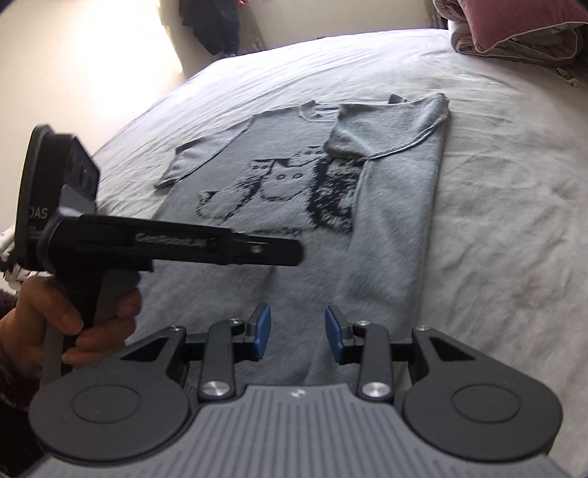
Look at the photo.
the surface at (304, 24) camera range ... 190 cm
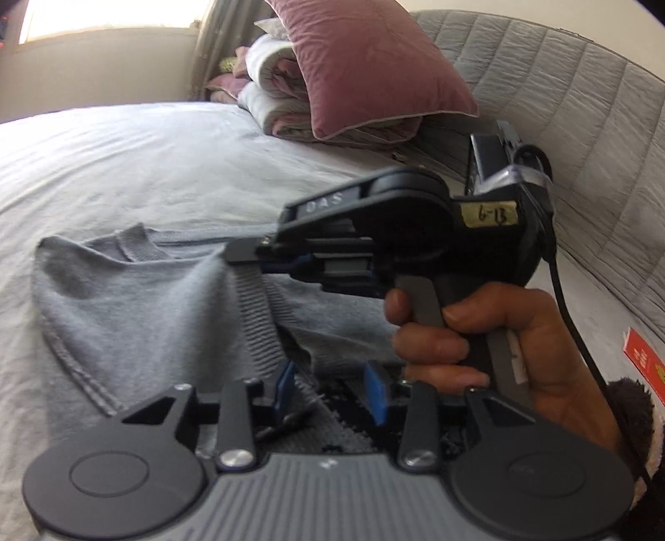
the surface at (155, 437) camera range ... 6 cm
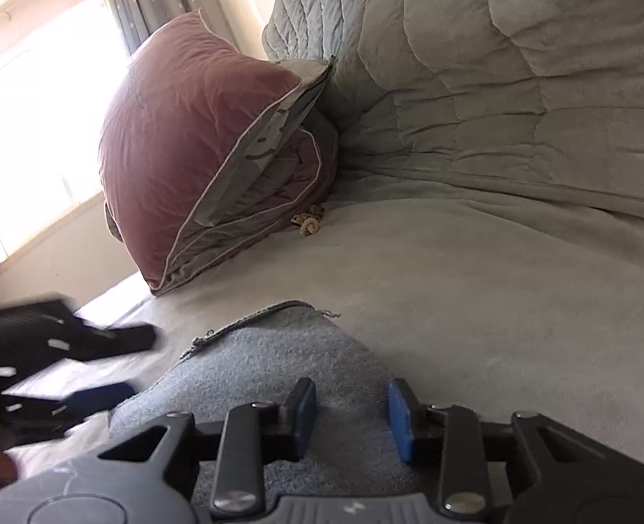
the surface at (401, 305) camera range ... 26 cm
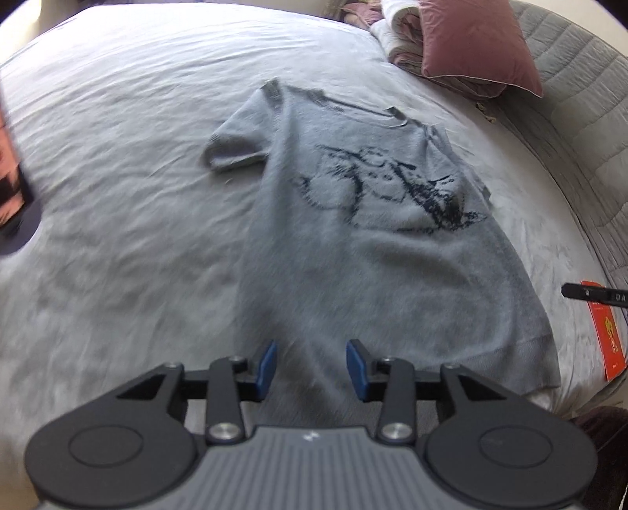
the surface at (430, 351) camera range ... 25 cm
